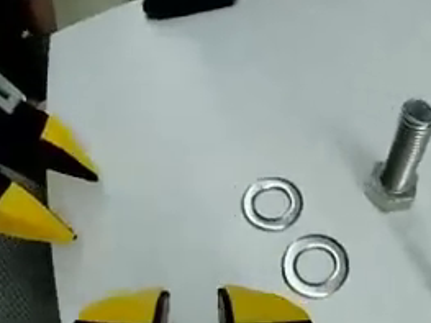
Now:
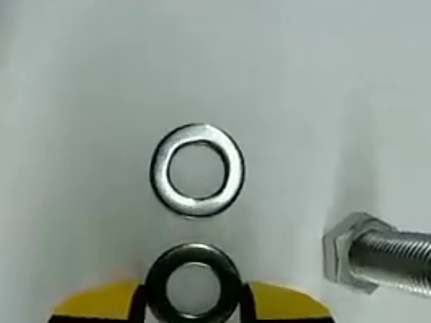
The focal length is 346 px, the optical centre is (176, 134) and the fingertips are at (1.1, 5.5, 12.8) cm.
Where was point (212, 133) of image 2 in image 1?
[270, 183]
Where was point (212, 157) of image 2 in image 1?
[277, 194]
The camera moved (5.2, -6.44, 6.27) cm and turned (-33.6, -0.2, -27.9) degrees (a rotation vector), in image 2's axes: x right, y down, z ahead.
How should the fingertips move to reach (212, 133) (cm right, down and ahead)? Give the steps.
Same point in image 1: (270, 183)
Lens distortion: small
Corrected for the turn = (270, 183) rotated by (33.6, 0.2, 27.9) degrees = (292, 22)
Shift in y = 22 - 133 = -111 px
Pixels from centre = 22 - 134 = -112 px
Depth = (focal length * move down - pixels from centre * move ahead) / shift = (346 * (-6.44) - (-112) * 6.27) / (-111) = (-2228.24 - (-702.24)) / (-111) = -1526 / (-111) = 13.7 cm
Right of the camera = (x - centre x) * depth / focal length = (212 - 176) * 13.7 / 346 = 1.4 cm
Down from the camera = (y - centre y) * depth / focal length = (133 - 134) * 13.7 / 346 = 0.0 cm
From the fingertips = (right, down, depth) - fingertips = (1.4, 0.0, 13.7) - (1.1, 5.5, 12.8) = (0.3, -5.5, 0.9) cm
Between the fingers? no
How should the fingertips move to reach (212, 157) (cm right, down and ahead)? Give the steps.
Same point in image 1: (277, 194)
Lens distortion: small
Corrected for the turn = (277, 194) rotated by (33.6, 0.2, 27.9) degrees = (291, 35)
Shift in y = 35 - 157 = -122 px
Pixels from centre = 35 - 134 = -99 px
Depth = (focal length * move down - pixels from centre * move ahead) / shift = (346 * (-6.44) - (-99) * 6.27) / (-122) = (-2228.24 - (-620.73)) / (-122) = -1607.51 / (-122) = 13.2 cm
Right of the camera = (x - centre x) * depth / focal length = (212 - 176) * 13.2 / 346 = 1.4 cm
Down from the camera = (y - centre y) * depth / focal length = (157 - 134) * 13.2 / 346 = 0.9 cm
From the fingertips = (right, down, depth) - fingertips = (1.4, 0.9, 13.2) - (1.1, 5.5, 12.8) = (0.3, -4.6, 0.4) cm
Between the fingers? no
